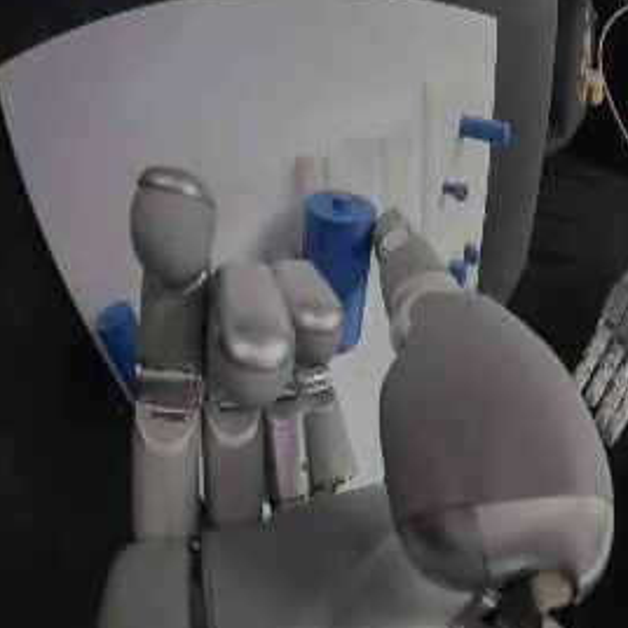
Pixel (486, 251) appears at a camera distance of 15.3 in.
Out of pixel (371, 324) and pixel (586, 247), closest to the camera is pixel (371, 324).
The depth of pixel (563, 15) is 29.6 in.
Depth comparison of pixel (537, 130) and pixel (183, 158): the farther is pixel (537, 130).
Pixel (561, 310) appears at a camera distance of 40.6 in.
